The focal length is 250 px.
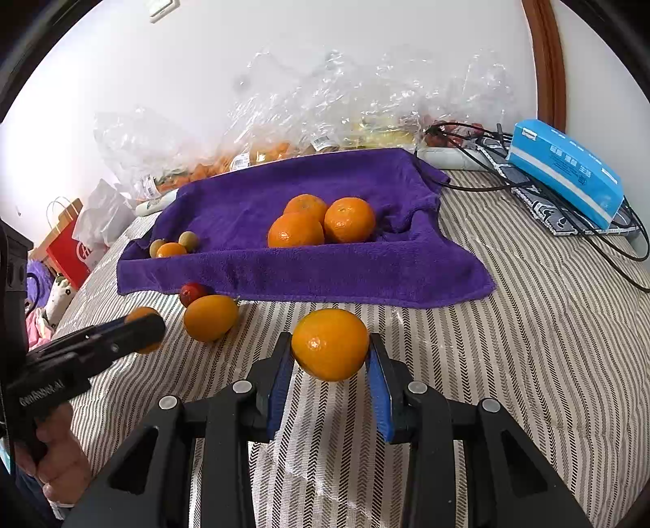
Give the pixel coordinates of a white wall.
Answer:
[203, 61]

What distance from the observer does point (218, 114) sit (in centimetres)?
37.4

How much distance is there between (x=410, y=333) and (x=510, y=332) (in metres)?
0.068

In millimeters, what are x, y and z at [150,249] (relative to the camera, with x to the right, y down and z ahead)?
(-220, -33, 248)

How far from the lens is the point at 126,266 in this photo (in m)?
0.220

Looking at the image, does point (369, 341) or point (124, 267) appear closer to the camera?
point (369, 341)

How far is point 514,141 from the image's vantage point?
7.92 inches

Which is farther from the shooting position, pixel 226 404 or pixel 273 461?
pixel 273 461

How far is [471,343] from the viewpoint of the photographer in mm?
129

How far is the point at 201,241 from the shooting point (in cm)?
27.1

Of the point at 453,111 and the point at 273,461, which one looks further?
the point at 453,111

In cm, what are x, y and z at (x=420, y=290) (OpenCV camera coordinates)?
(5.7, 0.9, 15.1)

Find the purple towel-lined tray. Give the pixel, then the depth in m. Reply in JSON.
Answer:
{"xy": [325, 268], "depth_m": 0.161}

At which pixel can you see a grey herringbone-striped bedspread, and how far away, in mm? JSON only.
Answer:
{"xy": [528, 325], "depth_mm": 124}

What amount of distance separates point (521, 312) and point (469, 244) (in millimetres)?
76

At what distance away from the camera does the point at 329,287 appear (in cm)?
16.8

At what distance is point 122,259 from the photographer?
0.756 feet

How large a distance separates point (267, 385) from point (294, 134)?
1.400 ft

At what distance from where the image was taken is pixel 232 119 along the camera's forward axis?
0.383 metres

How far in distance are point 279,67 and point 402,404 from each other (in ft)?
1.618
